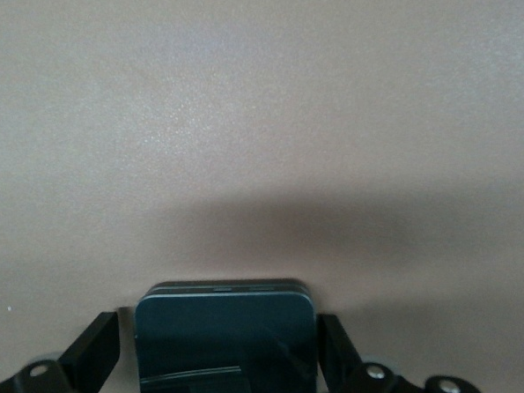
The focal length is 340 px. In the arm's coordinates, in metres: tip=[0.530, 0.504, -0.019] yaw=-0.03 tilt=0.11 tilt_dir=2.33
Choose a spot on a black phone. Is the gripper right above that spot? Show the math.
Black phone: pixel (225, 346)
Going straight down, the gripper lands at: (221, 322)
Error right in the image ≈ 0.006 m
Error up in the image ≈ 0.001 m
Image right, in the arm's axes = (cos(yaw), sin(yaw)) = (cos(-0.03), sin(-0.03)) = (1.000, -0.030)
Image up, in the arm's axes = (-sin(yaw), cos(yaw)) = (0.030, 1.000)
Move = error right × image right + error up × image up = 0.006 × (1.000, -0.030) + 0.001 × (0.030, 1.000) = (0.006, 0.001) m
Target = tip + move = (0.530, 0.504) + (0.006, 0.001) = (0.536, 0.505) m
Length of the move = √(0.006² + 0.001²) = 0.006 m
Lined up (within 0.02 m)? 0.006 < 0.02, so yes
